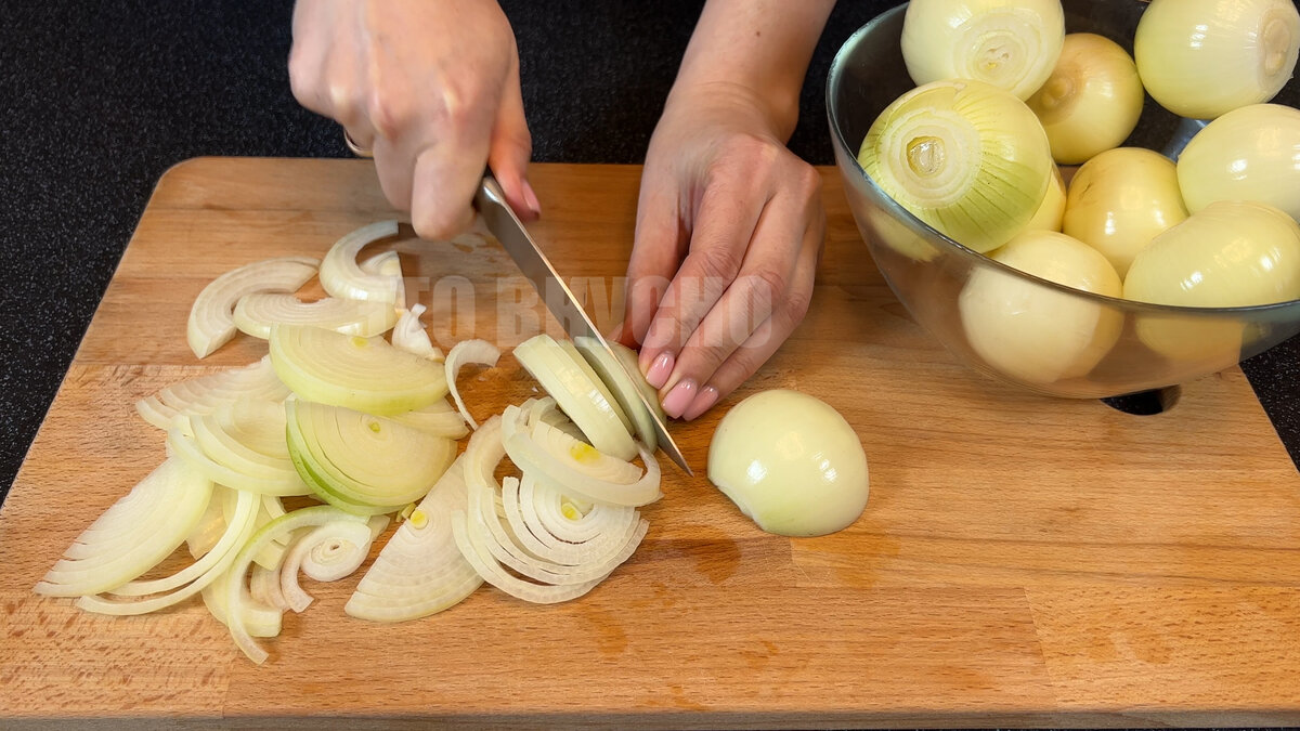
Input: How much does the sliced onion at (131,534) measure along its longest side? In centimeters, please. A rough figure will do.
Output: 8
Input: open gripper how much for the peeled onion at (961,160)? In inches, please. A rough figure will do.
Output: 3
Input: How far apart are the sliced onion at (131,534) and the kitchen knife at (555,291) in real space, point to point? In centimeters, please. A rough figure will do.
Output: 20
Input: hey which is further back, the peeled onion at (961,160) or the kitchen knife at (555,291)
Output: kitchen knife
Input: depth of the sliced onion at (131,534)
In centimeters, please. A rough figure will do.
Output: 48
